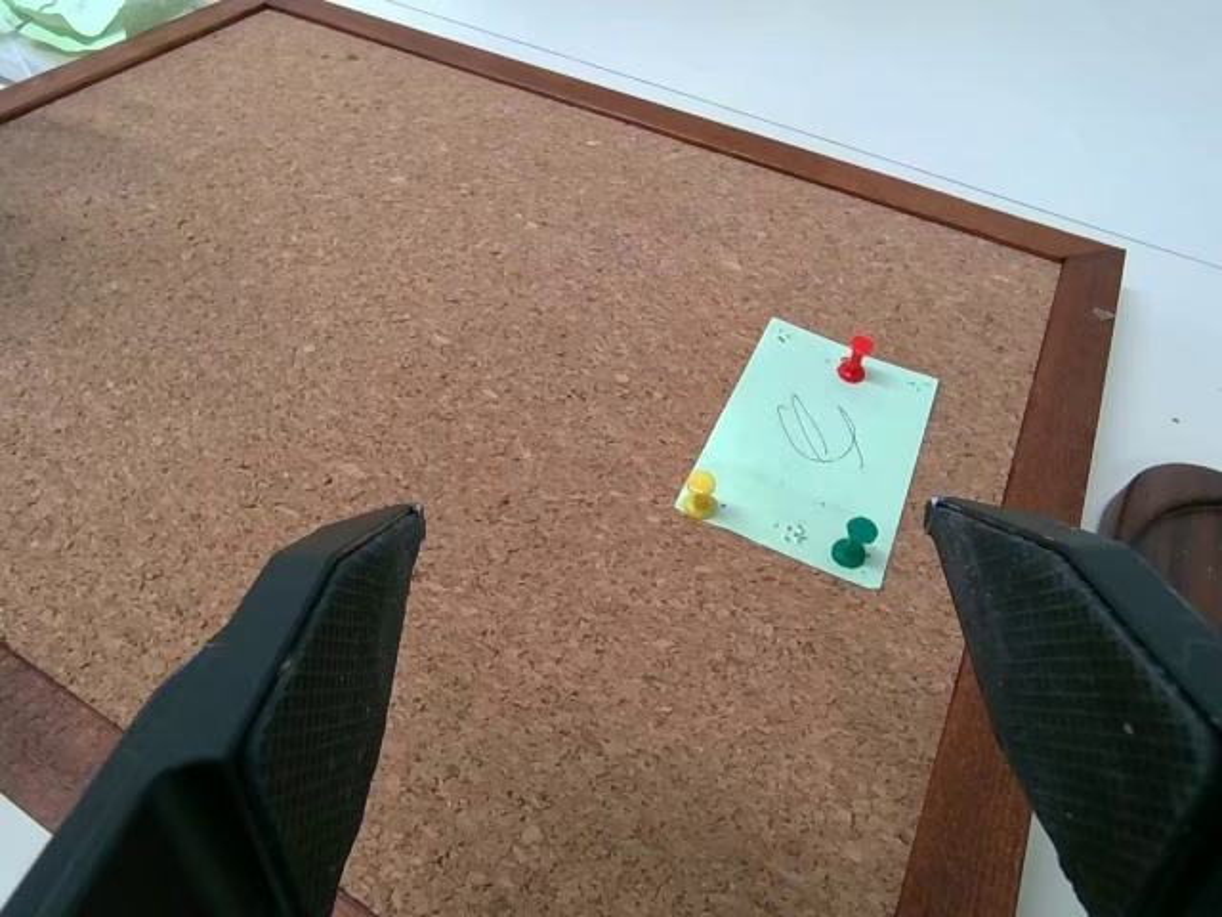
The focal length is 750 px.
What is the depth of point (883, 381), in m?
0.212
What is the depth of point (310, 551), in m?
0.080
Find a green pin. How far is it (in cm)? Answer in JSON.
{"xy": [850, 549], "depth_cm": 17.1}
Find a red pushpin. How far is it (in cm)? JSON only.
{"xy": [850, 367], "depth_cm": 21.2}
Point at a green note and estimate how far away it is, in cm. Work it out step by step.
Pixel: (808, 453)
Opposite edges: (720, 414), (907, 485)
Size in the image = sqrt((907 - 720)^2 + (485 - 414)^2) = 200 px
True size: about 5.1 cm
Depth = focal length * true size / size in the image = 750 * 5.1 / 200 = 19.1 cm
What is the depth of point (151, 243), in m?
0.235
